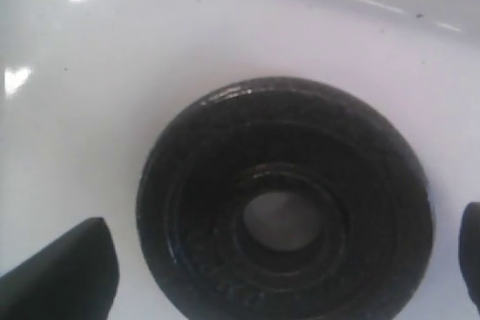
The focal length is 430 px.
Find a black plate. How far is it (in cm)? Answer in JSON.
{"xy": [283, 216], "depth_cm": 13.8}
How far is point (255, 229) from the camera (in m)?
0.139
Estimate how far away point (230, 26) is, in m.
0.133
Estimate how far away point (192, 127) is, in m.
0.125
